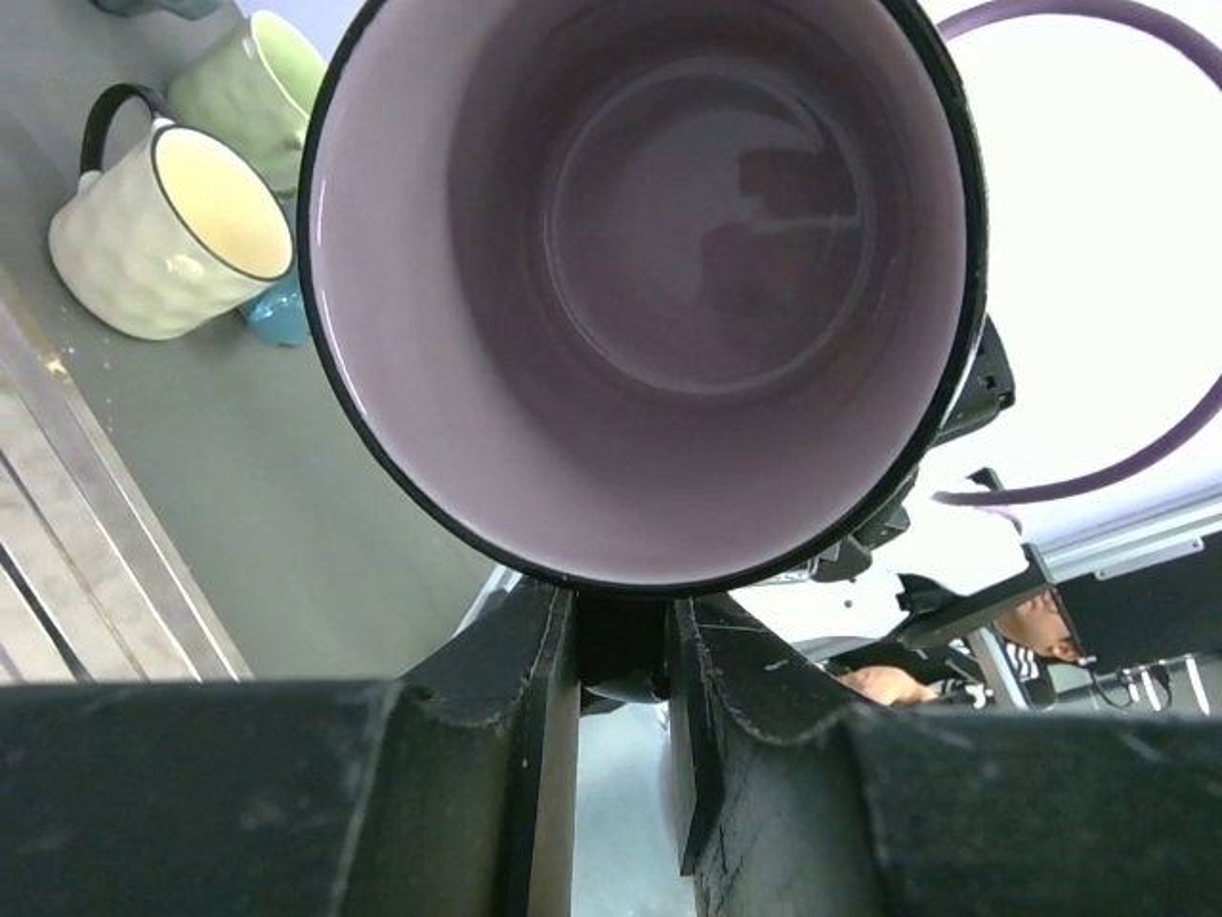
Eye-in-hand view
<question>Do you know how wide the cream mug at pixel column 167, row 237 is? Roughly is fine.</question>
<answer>About 117mm, judging by the image.</answer>
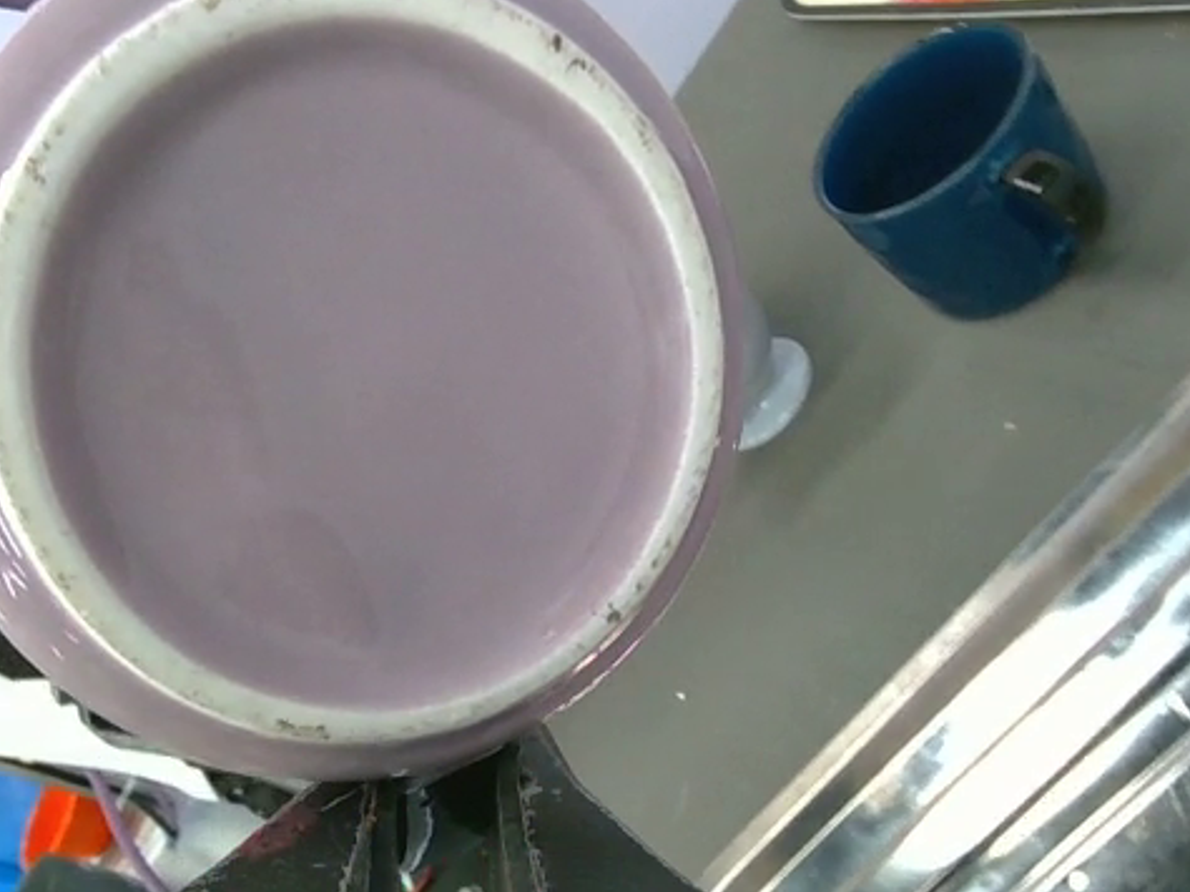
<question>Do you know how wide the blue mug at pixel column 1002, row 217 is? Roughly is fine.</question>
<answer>About 115mm, judging by the image.</answer>
